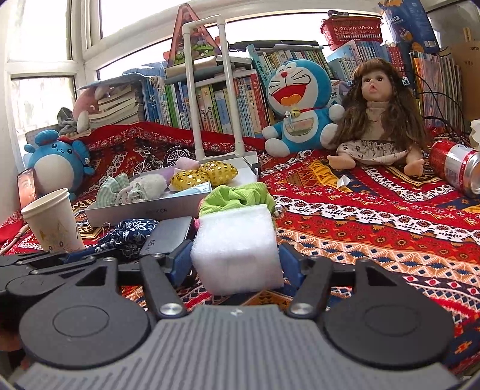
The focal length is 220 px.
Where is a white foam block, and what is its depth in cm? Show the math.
Pixel: (237, 249)
Endpoints: (192, 260), (277, 244)
Size in the image = sqrt((277 - 192)^2 + (260 - 244)^2) = 86 px
Real size ≈ 5.1 cm
Depth = focal length * real size / size in the image = 220 * 5.1 / 86 = 13.0 cm
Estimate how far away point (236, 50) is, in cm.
61.2
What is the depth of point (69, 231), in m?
0.21
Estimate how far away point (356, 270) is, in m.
0.08
